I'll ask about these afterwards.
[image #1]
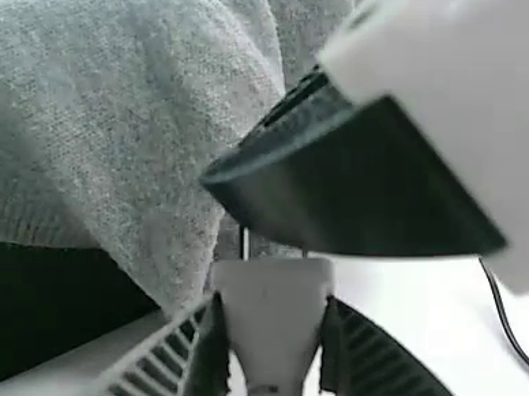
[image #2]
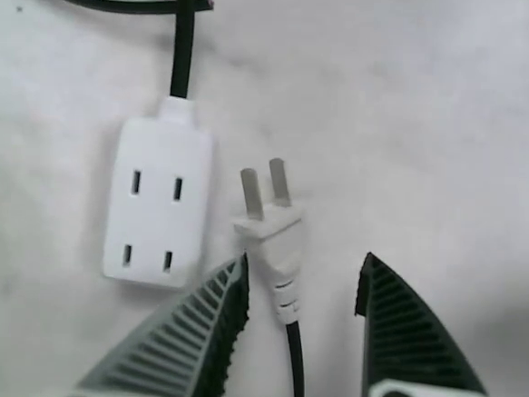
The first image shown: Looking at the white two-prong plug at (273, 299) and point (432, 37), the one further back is the white two-prong plug at (273, 299).
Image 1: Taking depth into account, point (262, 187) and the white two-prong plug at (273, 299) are three centimetres apart.
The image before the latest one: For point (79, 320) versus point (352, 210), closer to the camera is point (352, 210).
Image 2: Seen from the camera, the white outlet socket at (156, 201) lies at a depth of fourteen centimetres.
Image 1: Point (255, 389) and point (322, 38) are thirty-one centimetres apart.
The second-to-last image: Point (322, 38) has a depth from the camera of forty centimetres.
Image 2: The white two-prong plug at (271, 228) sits fourteen centimetres from the camera.
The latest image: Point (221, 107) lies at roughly fourteen centimetres from the camera.
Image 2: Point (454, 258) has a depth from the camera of fifteen centimetres.
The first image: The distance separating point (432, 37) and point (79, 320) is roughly thirty-nine centimetres.
